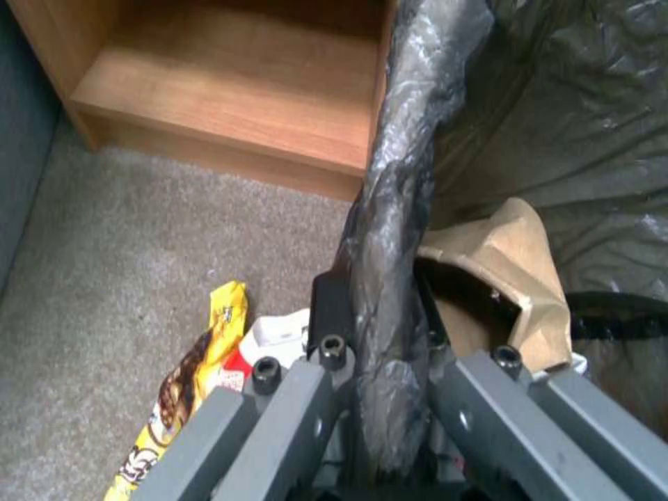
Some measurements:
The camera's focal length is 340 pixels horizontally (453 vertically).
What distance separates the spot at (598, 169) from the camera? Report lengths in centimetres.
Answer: Approx. 19.5 centimetres.
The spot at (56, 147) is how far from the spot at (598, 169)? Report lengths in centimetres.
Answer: Approx. 57.9 centimetres.
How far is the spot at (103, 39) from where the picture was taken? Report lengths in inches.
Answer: Approx. 17.2 inches.
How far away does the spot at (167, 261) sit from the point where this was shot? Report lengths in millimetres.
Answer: Approx. 405 millimetres.
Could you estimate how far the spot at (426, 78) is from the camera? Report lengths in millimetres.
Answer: Approx. 109 millimetres.
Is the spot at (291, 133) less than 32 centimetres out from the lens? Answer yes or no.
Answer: No.
